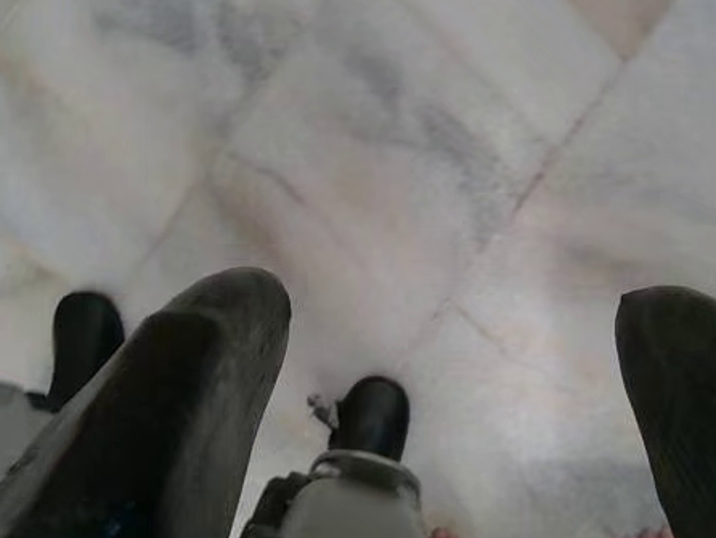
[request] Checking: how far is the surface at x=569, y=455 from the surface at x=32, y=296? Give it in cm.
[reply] 54.4 centimetres
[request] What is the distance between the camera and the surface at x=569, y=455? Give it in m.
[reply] 0.614 metres
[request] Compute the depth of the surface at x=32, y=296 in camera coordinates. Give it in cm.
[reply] 65.7 centimetres
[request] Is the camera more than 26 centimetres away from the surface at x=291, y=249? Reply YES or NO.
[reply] YES
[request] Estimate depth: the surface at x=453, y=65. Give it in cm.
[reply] 62.5 centimetres
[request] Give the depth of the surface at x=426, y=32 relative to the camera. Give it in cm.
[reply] 62.9 centimetres
